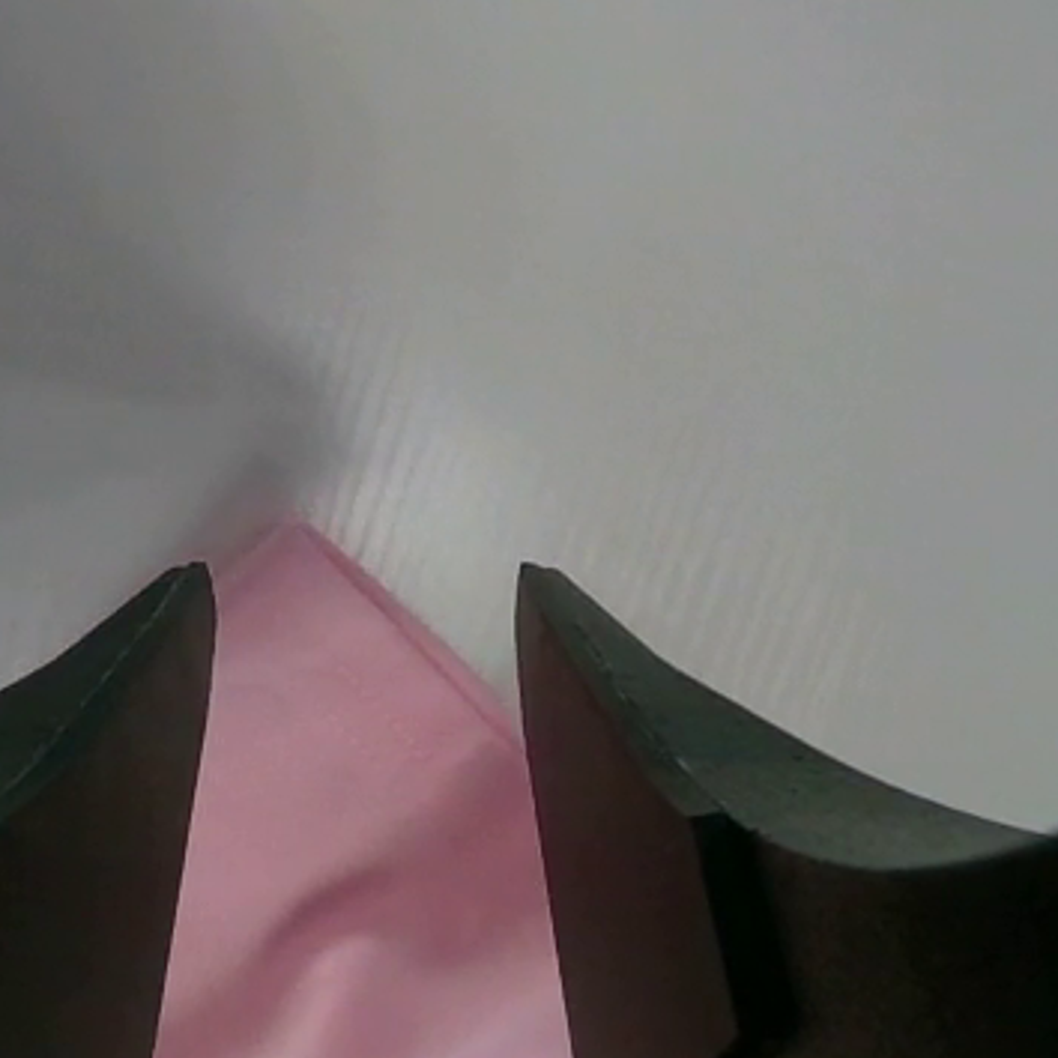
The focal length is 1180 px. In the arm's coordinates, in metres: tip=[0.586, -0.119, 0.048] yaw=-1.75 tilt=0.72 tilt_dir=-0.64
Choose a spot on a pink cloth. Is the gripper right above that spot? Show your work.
Pink cloth: at (363, 981)
Spot straight below the gripper: (286, 505)
Offset right in the image ≈ 0.011 m
Offset up in the image ≈ -0.088 m
Image right, in the arm's axes = (cos(yaw), sin(yaw)) = (cos(-1.75), sin(-1.75)) = (-0.178, -0.984)
Image up, in the arm's axes = (-sin(yaw), cos(yaw)) = (0.984, -0.178)
Move = offset right · image right + offset up · image up = 0.011 · (-0.178, -0.984) + (-0.088) · (0.984, -0.178) = (-0.089, 0.005) m
Goal = tip + move = (0.586, -0.119) + (-0.089, 0.005) = (0.497, -0.114) m
Distance to move = √((-0.089)² + 0.005²) = 0.089 m
Lined up (within 0.02 m)? 0.089 ≥ 0.02, so no
